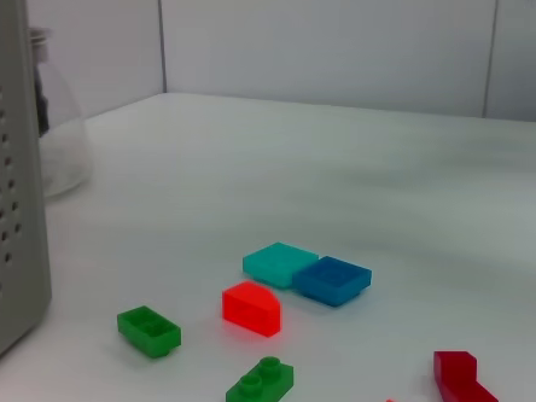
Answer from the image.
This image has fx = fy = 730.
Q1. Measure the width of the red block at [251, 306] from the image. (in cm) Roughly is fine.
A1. around 2 centimeters

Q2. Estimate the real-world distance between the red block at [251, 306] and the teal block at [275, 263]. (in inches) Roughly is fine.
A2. around 2 inches

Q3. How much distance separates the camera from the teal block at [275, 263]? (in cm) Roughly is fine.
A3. around 41 centimeters

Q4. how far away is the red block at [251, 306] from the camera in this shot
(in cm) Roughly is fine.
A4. around 36 centimeters

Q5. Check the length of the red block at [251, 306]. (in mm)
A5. around 32 millimeters

